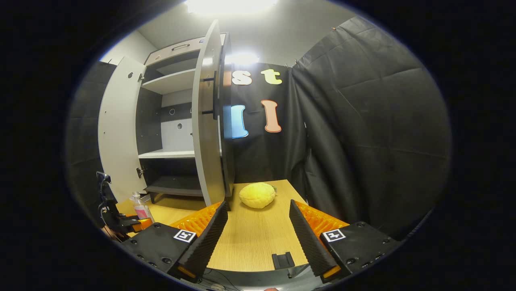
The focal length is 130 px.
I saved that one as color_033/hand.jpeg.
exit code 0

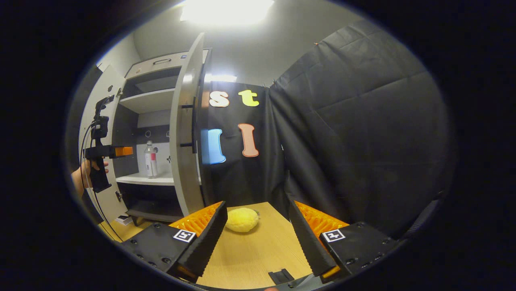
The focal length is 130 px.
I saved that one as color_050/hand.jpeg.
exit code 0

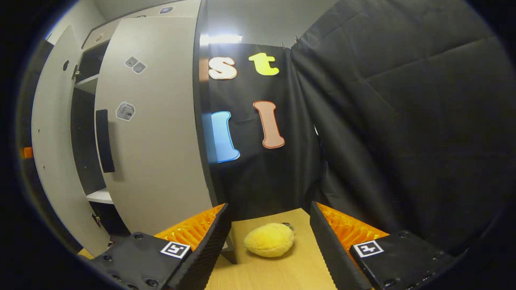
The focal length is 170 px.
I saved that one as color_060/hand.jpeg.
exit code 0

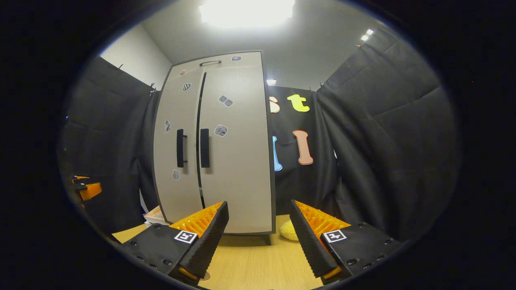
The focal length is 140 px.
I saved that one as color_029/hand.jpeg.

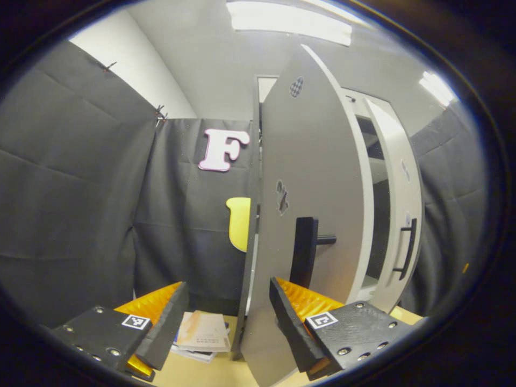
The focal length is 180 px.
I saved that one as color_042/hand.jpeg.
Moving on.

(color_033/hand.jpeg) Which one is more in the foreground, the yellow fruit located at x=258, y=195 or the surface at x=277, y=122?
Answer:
the yellow fruit located at x=258, y=195
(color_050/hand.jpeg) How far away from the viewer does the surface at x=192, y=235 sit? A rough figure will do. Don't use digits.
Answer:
six centimetres
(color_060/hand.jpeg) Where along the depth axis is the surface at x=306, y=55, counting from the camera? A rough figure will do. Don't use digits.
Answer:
one hundred three centimetres
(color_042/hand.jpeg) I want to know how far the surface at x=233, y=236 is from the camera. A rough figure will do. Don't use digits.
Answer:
eighty-two centimetres
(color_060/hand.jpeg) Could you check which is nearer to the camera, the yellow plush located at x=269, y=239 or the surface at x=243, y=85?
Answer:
the yellow plush located at x=269, y=239
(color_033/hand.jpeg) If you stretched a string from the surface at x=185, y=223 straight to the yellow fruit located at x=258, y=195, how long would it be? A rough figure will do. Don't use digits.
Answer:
fifty-seven centimetres
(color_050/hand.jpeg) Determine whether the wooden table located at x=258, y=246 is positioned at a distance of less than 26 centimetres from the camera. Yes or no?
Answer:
no
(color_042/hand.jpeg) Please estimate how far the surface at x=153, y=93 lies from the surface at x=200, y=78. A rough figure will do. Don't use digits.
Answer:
eighty-eight centimetres
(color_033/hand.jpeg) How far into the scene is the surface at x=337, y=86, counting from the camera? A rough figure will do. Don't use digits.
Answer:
sixty-two centimetres
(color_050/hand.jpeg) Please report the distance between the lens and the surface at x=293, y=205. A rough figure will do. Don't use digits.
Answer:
thirteen centimetres
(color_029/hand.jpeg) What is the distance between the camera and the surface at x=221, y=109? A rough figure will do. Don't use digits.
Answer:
forty-eight centimetres
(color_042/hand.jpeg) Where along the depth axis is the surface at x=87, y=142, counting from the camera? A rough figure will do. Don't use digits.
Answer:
forty-six centimetres
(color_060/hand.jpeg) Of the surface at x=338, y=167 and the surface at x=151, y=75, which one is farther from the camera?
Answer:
the surface at x=338, y=167
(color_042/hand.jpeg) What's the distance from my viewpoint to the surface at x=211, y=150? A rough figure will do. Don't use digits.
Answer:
one hundred two centimetres
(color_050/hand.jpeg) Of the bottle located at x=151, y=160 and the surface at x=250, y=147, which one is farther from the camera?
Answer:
the surface at x=250, y=147
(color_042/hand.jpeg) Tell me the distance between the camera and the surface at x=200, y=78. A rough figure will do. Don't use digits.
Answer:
one hundred ninety-five centimetres
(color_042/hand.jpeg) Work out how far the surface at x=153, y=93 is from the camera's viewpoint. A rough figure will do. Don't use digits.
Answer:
one hundred forty-four centimetres
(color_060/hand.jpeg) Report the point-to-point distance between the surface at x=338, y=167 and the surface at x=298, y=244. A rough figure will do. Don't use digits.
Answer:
fifty-four centimetres
